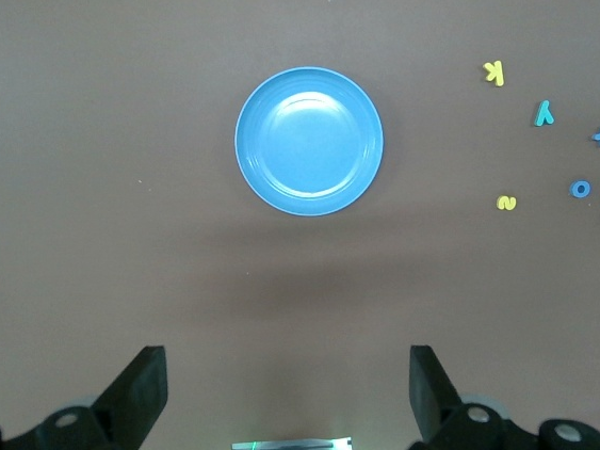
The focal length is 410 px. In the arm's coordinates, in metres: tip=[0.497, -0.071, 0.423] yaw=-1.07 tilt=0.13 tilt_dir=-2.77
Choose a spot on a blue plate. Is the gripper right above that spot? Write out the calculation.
Blue plate: at (308, 141)
Going straight down, the gripper lands at: (313, 178)
Offset right in the image ~ -0.006 m
Offset up in the image ~ 0.050 m
Image right, in the arm's axes = (cos(yaw), sin(yaw)) = (cos(-1.07), sin(-1.07)) = (0.480, -0.877)
Image up, in the arm's axes = (-sin(yaw), cos(yaw)) = (0.877, 0.480)
Move = offset right * image right + offset up * image up = -0.006 * (0.480, -0.877) + 0.050 * (0.877, 0.480) = (0.041, 0.029) m
Target = tip + move = (0.497, -0.071) + (0.041, 0.029) = (0.538, -0.042) m
Distance to move = sqrt(0.041**2 + 0.029**2) = 0.050 m
Lined up (within 0.02 m)? 0.050 >= 0.02, so no
